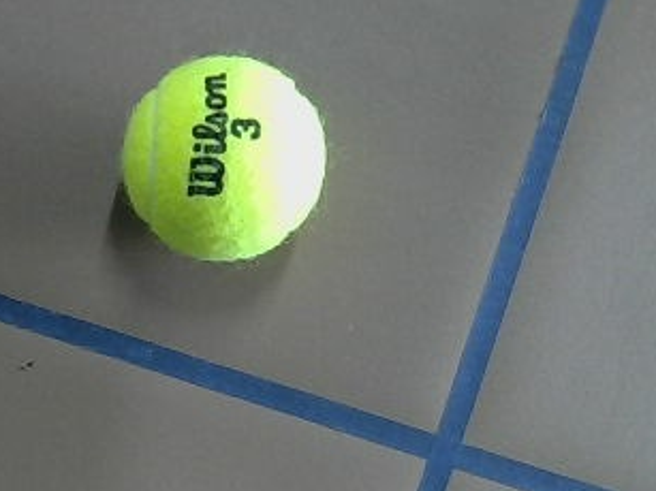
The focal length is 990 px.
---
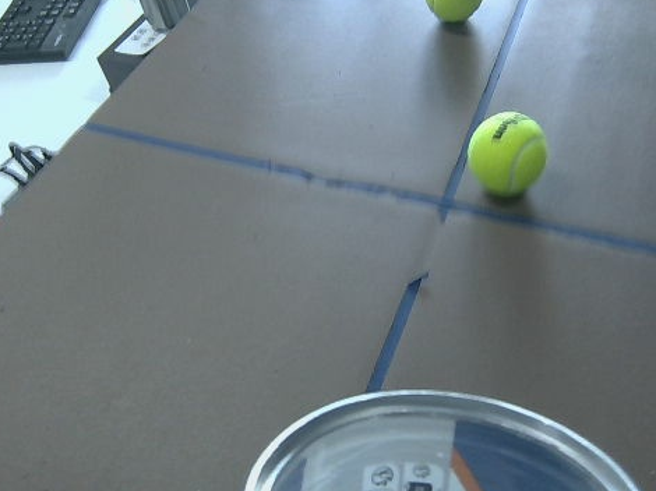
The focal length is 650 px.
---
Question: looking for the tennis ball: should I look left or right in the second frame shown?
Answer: Right.

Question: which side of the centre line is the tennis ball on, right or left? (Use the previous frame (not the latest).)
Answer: Left.

